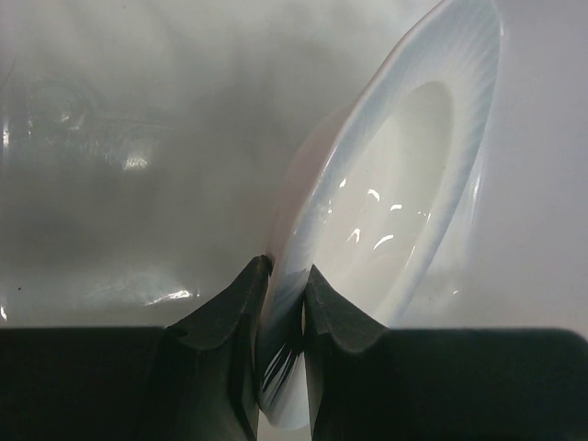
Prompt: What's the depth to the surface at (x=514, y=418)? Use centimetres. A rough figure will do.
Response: 3 cm

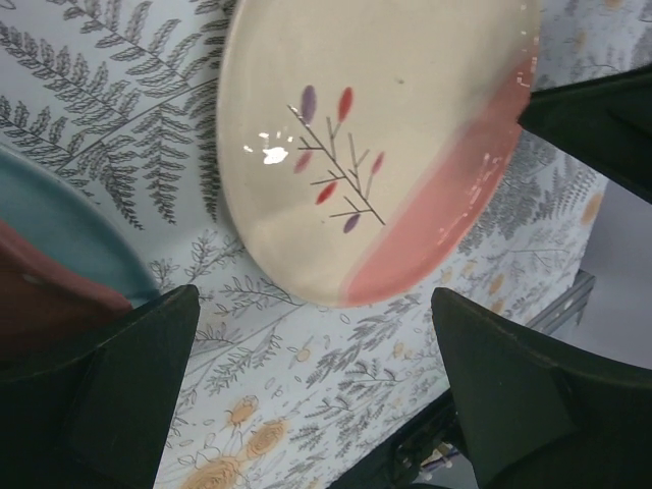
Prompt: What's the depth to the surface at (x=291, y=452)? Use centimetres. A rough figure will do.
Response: 28 cm

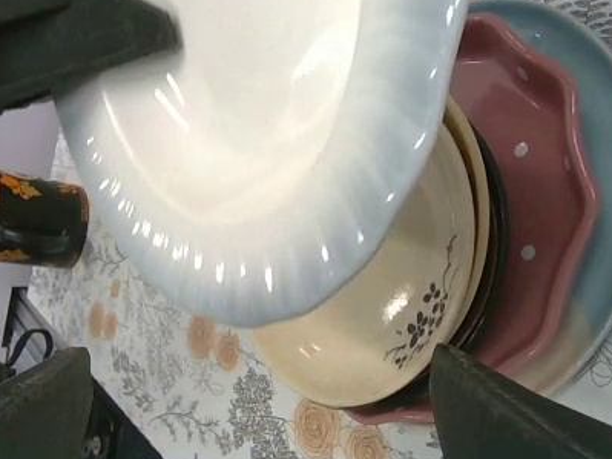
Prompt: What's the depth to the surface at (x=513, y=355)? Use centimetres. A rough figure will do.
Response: 24 cm

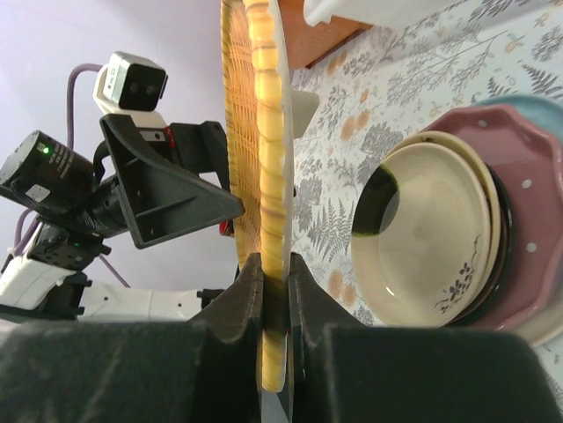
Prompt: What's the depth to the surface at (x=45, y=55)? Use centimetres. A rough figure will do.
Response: 73 cm

